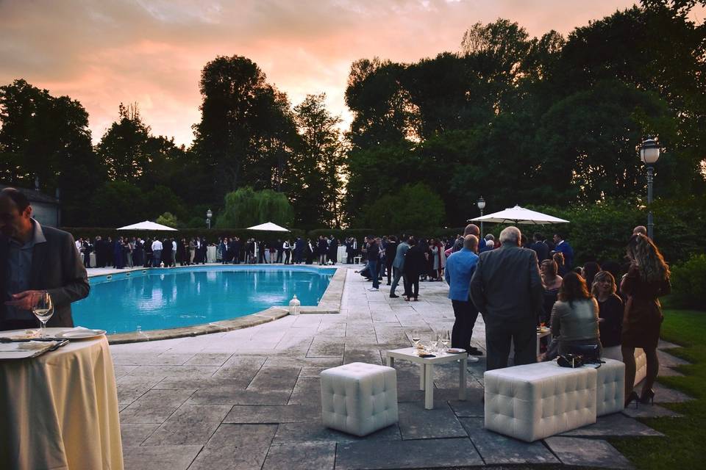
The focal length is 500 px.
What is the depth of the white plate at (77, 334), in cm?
299.6
